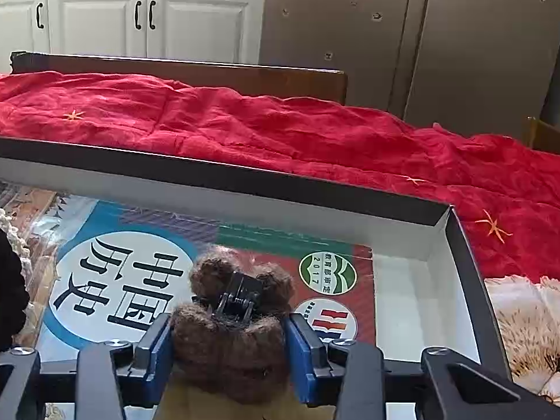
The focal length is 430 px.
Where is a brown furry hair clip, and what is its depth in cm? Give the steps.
Pixel: (235, 347)
Endpoints: (170, 324), (283, 329)
Size in pixels = √((283 - 170)² + (329 - 324)²) = 113 px
Real size ≈ 3.5 cm
Depth = focal length · real size / size in pixels = 430 · 3.5 / 113 = 13.3 cm
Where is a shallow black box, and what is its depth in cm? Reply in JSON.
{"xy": [177, 172], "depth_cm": 23.4}
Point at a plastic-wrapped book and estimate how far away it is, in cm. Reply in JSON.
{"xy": [119, 283], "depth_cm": 19.8}
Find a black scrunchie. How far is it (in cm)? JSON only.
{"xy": [3, 283], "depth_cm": 16.5}
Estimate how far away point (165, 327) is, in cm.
12.3
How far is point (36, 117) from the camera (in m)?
0.345
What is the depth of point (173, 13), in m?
1.470
